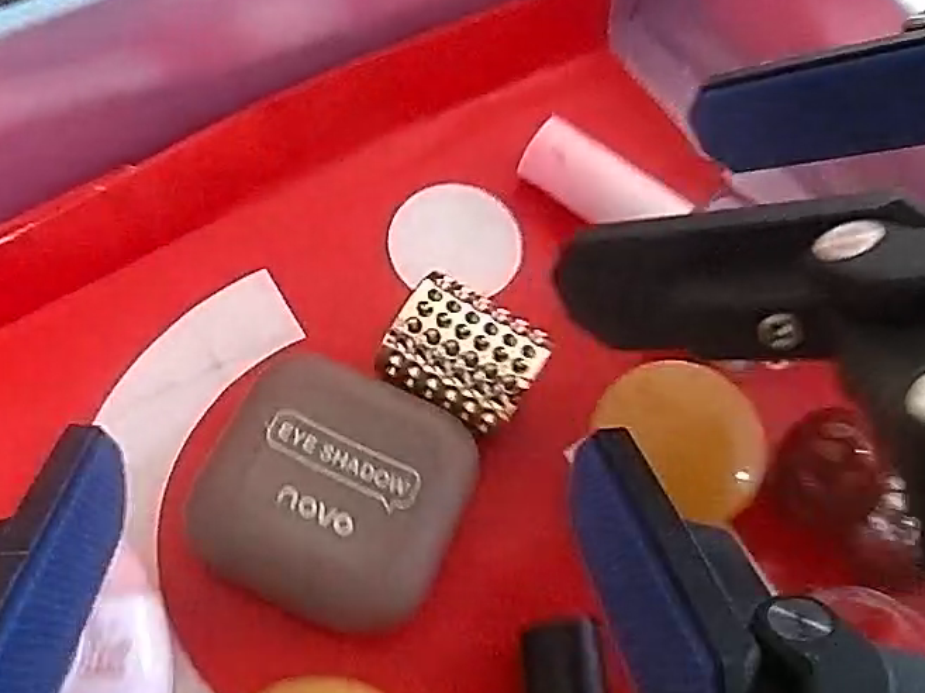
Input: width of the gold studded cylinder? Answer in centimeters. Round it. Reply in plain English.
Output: Close to 3 cm.
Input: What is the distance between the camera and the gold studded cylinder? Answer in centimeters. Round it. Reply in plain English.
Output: Looks like 17 cm.
